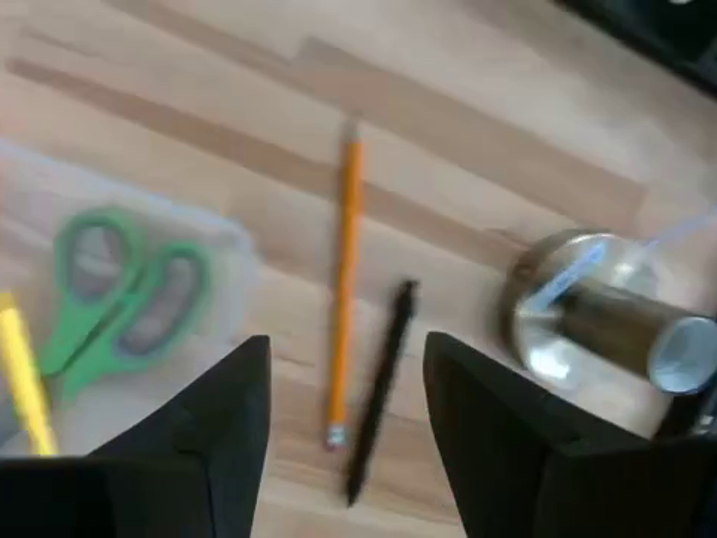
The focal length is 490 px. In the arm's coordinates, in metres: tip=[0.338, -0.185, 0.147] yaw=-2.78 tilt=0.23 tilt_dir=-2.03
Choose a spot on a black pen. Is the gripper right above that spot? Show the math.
Black pen: pixel (381, 390)
Spot straight below the gripper: (271, 247)
Offset right in the image ≈ 0.064 m
Offset up in the image ≈ -0.086 m
Image right, in the arm's axes = (cos(yaw), sin(yaw)) = (cos(-2.78), sin(-2.78)) = (-0.935, -0.354)
Image up, in the arm's axes = (-sin(yaw), cos(yaw)) = (0.354, -0.935)
Move = offset right × image right + offset up × image up = 0.064 × (-0.935, -0.354) + (-0.086) × (0.354, -0.935) = (-0.090, 0.058) m
Goal = tip + move = (0.338, -0.185) + (-0.090, 0.058) = (0.248, -0.127) m
Distance to move = √((-0.090)² + 0.058²) = 0.107 m
Lined up (within 0.02 m)? 0.107 ≥ 0.02, so no
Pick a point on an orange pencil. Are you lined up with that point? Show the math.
Orange pencil: pixel (345, 284)
Spot straight below the gripper: (271, 247)
Offset right in the image ≈ 0.040 m
Offset up in the image ≈ -0.022 m
Image right, in the arm's axes = (cos(yaw), sin(yaw)) = (cos(-2.78), sin(-2.78)) = (-0.935, -0.354)
Image up, in the arm's axes = (-sin(yaw), cos(yaw)) = (0.354, -0.935)
Move = offset right × image right + offset up × image up = 0.040 × (-0.935, -0.354) + (-0.022) × (0.354, -0.935) = (-0.045, 0.006) m
Goal = tip + move = (0.338, -0.185) + (-0.045, 0.006) = (0.293, -0.179) m
Distance to move = √((-0.045)² + 0.006²) = 0.045 m
Lined up (within 0.02 m)? 0.045 ≥ 0.02, so no
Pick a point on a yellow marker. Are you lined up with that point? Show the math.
Yellow marker: pixel (20, 375)
Spot straight below the gripper: (271, 247)
Offset right in the image ≈ -0.122 m
Offset up in the image ≈ -0.057 m
Image right, in the arm's axes = (cos(yaw), sin(yaw)) = (cos(-2.78), sin(-2.78)) = (-0.935, -0.354)
Image up, in the arm's axes = (-sin(yaw), cos(yaw)) = (0.354, -0.935)
Move = offset right × image right + offset up × image up = -0.122 × (-0.935, -0.354) + (-0.057) × (0.354, -0.935) = (0.094, 0.096) m
Goal = tip + move = (0.338, -0.185) + (0.094, 0.096) = (0.432, -0.089) m
Distance to move = √(0.094² + 0.096²) = 0.134 m
Lined up (within 0.02 m)? 0.134 ≥ 0.02, so no
